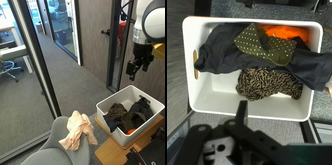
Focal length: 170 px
When point (211, 14) and the striped cloth at (263, 82) are compared by distance to the camera, the closer is the striped cloth at (263, 82).
In this image, the depth of the dark cloth at (224, 50) is roughly 22.0 inches.
Along the camera's viewing axis, point (297, 16) is 44.7 inches out.
The z-distance from the camera to the olive dotted cloth at (248, 42) is 19.2 inches.
